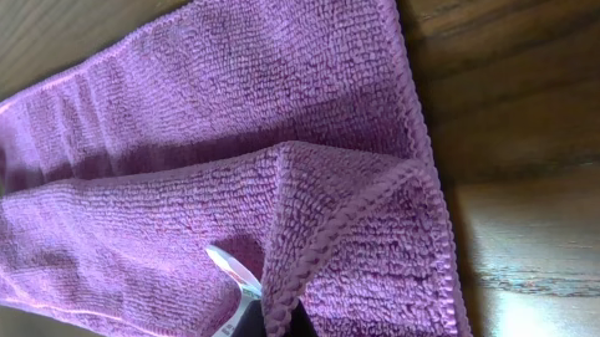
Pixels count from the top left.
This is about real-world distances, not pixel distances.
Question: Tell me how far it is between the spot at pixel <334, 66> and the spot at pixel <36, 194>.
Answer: about 18.0 cm

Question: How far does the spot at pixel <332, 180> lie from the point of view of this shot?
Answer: about 9.1 cm

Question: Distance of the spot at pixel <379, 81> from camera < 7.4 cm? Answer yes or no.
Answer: no

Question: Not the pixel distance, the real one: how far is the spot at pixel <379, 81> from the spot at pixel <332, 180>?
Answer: about 3.0 cm

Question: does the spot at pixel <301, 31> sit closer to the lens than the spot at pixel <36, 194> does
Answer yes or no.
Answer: yes

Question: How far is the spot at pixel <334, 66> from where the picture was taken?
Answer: about 11.0 cm

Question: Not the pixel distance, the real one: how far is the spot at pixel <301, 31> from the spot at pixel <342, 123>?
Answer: about 2.8 cm

